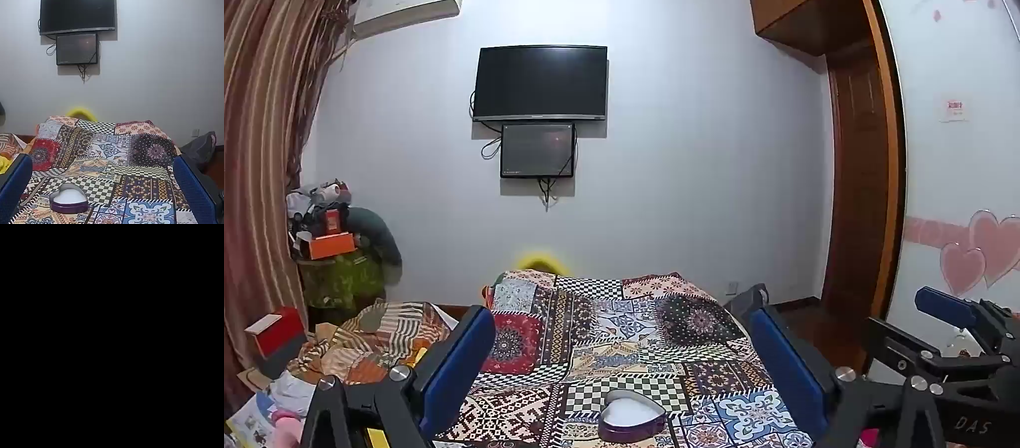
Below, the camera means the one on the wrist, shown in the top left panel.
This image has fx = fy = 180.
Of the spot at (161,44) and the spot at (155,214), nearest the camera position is the spot at (155,214).
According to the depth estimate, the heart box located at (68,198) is 0.4 m from the camera.
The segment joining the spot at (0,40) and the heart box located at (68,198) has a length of 1.9 m.
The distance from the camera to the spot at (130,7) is 1.5 m.
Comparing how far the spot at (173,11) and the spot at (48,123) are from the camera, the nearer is the spot at (48,123).
